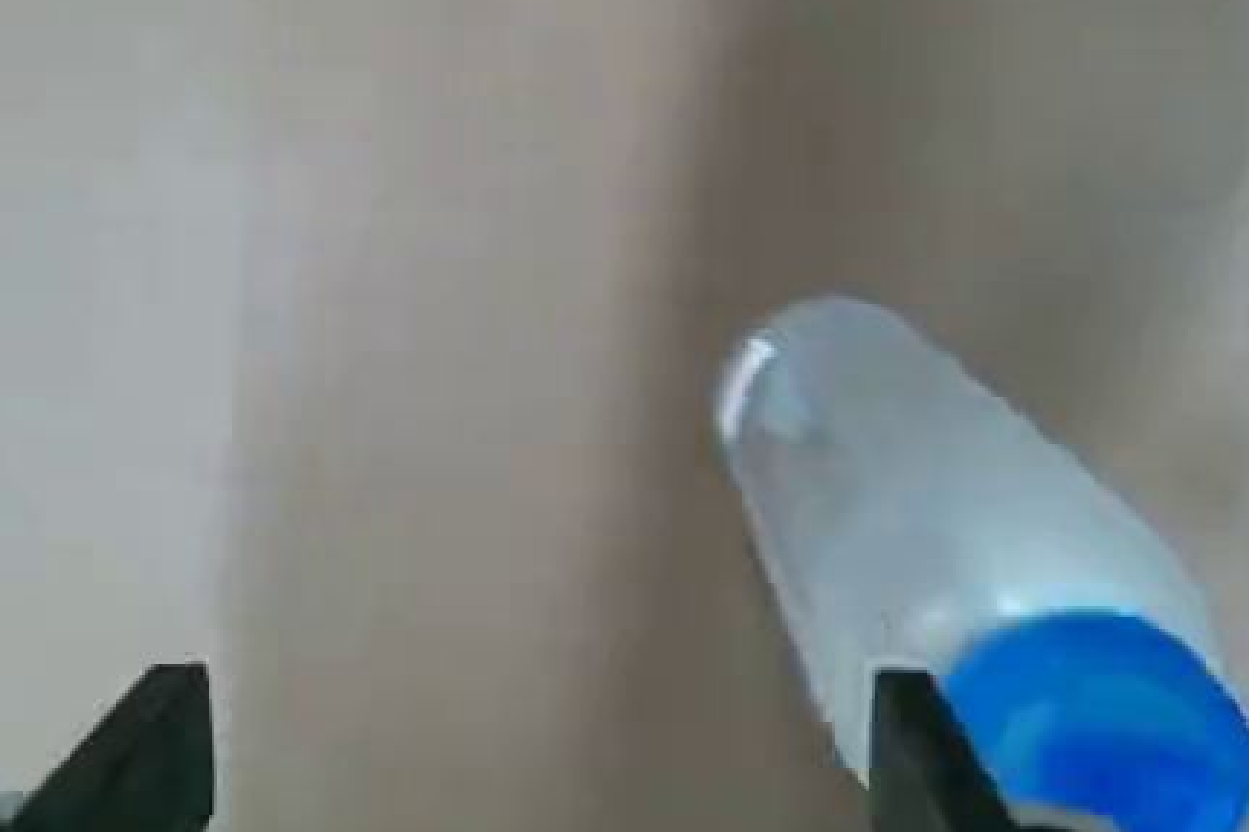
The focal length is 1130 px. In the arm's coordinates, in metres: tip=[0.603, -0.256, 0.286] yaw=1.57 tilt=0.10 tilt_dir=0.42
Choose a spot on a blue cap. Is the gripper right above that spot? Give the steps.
Blue cap: pixel (1088, 711)
Going straight down, the gripper lands at: (566, 288)
Error right in the picture ≈ 0.093 m
Error up in the picture ≈ -0.027 m
Picture right, in the arm's axes = (cos(yaw), sin(yaw)) = (cos(1.57), sin(1.57)) = (0.001, 1.000)
Picture up, in the arm's axes = (-sin(yaw), cos(yaw)) = (-1.000, 0.001)
Move = error right × picture right + error up × picture up = 0.093 × (0.001, 1.000) + (-0.027) × (-1.000, 0.001) = (0.027, 0.093) m
New position = tip + move = (0.603, -0.256) + (0.027, 0.093) = (0.630, -0.163) m
Length of the move = √(0.027² + 0.093²) = 0.097 m
Lined up (within 0.02 m)? 0.097 ≥ 0.02, so no
